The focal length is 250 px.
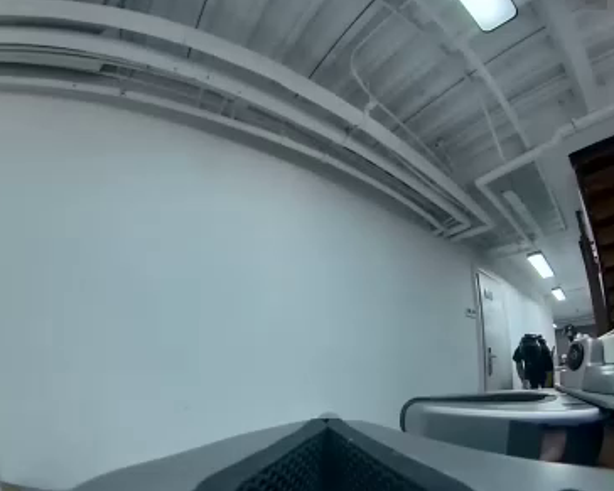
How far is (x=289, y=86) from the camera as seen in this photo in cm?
117.1

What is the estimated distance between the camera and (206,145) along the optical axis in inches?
53.20

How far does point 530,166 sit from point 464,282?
120.6 cm

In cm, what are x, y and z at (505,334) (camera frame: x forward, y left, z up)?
(236.0, -232.6, -96.6)

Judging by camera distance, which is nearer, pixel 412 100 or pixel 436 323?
pixel 412 100

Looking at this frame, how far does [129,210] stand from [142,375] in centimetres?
71.6

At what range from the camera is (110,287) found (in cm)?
89.6

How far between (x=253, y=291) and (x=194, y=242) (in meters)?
0.36

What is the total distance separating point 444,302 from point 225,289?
5.756 ft

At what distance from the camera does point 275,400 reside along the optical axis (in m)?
1.04

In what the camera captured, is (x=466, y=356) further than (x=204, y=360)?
Yes

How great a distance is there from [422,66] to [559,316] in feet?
17.22

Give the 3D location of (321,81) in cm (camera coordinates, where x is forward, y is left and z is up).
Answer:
(141.3, -7.4, 96.6)

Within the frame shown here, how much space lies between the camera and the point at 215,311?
3.524ft

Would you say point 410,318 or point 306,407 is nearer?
point 306,407

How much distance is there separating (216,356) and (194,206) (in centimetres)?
71.3

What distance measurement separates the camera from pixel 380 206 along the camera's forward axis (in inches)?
74.87

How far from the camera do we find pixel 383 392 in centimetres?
133.3

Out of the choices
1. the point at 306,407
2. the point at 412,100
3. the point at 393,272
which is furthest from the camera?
the point at 393,272

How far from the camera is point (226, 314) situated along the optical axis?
1.10m

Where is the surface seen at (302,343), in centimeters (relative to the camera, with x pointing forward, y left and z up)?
(121.4, 2.5, -49.1)

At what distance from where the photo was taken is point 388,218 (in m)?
1.91

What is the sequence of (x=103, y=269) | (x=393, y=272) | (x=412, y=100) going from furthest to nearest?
(x=393, y=272), (x=412, y=100), (x=103, y=269)
